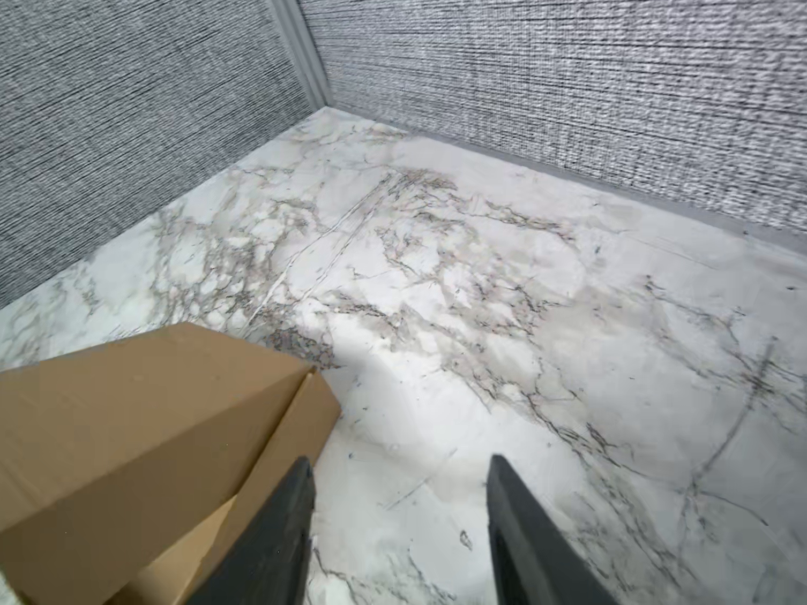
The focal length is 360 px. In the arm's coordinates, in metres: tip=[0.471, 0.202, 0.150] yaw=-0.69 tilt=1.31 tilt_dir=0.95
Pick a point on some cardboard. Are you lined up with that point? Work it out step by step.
Cardboard: pixel (72, 461)
Spot straight below the gripper: (473, 586)
Gap right in the image ~ -0.136 m
Gap up in the image ~ 0.020 m
Image right, in the arm's axes = (cos(yaw), sin(yaw)) = (cos(-0.69), sin(-0.69)) = (0.771, -0.637)
Image up, in the arm's axes = (-sin(yaw), cos(yaw)) = (0.637, 0.771)
Move = gap right * image right + gap up * image up = -0.136 * (0.771, -0.637) + 0.020 * (0.637, 0.771) = (-0.092, 0.102) m
Target = tip + move = (0.471, 0.202) + (-0.092, 0.102) = (0.379, 0.304) m
Length of the move = sqrt((-0.092)**2 + 0.102**2) = 0.137 m
Lined up (within 0.02 m)? 0.137 >= 0.02, so no
